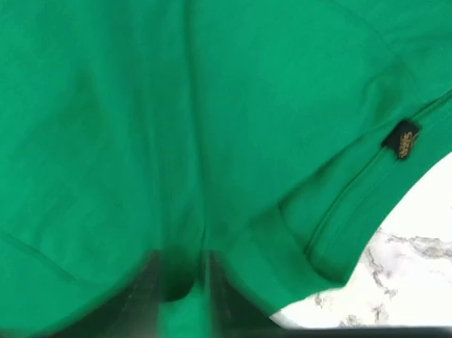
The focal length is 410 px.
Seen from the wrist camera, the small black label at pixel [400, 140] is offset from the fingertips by 4.1 inches right.
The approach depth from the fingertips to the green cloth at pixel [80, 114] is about 3.5 inches.
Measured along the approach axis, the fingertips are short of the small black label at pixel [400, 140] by 2.8 inches.
